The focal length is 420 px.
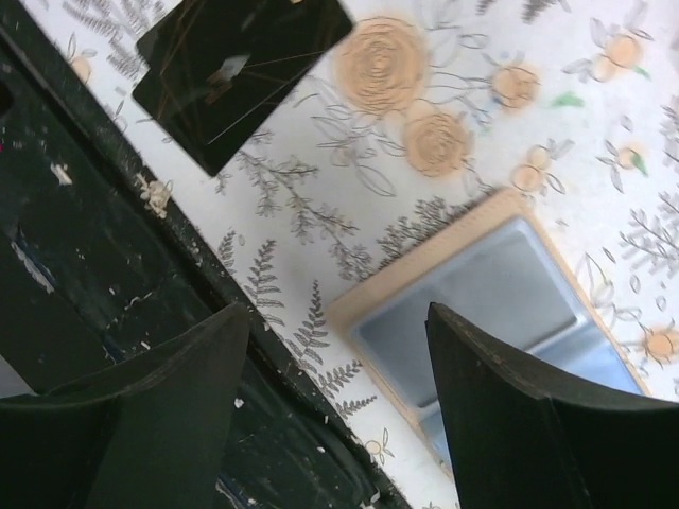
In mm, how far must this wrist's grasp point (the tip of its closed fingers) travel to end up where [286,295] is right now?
62

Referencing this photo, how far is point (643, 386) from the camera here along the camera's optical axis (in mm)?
199

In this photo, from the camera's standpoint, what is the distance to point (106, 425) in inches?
2.37

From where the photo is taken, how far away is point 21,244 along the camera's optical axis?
8.52 inches

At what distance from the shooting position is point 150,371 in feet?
0.276

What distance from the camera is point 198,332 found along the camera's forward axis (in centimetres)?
11.1

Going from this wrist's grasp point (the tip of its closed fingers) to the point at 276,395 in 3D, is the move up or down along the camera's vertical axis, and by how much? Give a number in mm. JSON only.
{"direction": "down", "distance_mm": 54}

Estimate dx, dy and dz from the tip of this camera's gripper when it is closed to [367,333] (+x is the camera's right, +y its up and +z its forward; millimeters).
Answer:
(14, -16, 47)

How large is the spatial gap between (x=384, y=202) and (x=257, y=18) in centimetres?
9.6

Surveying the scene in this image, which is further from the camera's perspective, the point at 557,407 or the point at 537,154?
the point at 537,154

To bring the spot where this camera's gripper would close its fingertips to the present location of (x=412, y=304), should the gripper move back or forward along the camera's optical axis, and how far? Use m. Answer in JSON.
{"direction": "forward", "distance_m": 0.041}

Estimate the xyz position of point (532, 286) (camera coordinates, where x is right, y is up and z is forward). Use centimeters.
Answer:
(8.5, -1.2, 18.4)

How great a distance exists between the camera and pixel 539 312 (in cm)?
18.7

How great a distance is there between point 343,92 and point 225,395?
132 mm

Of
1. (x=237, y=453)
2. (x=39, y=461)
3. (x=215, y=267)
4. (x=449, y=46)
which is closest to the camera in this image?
(x=39, y=461)

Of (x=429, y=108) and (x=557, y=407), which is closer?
(x=557, y=407)

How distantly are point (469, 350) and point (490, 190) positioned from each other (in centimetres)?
10.5

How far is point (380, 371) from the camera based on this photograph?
0.665 ft

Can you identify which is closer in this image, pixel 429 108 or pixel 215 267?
pixel 429 108

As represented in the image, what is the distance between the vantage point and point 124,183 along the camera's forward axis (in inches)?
8.27

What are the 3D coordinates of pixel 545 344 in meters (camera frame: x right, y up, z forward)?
(0.095, -0.039, 0.191)

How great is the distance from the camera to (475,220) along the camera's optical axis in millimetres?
181

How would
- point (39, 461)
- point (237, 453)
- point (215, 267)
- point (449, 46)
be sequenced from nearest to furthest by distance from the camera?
point (39, 461), point (449, 46), point (215, 267), point (237, 453)

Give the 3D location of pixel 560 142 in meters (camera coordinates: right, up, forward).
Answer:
(0.095, 0.050, 0.178)

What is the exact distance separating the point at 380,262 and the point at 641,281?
119 mm

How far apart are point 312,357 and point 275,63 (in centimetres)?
14.1

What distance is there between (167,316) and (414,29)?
18.3 cm
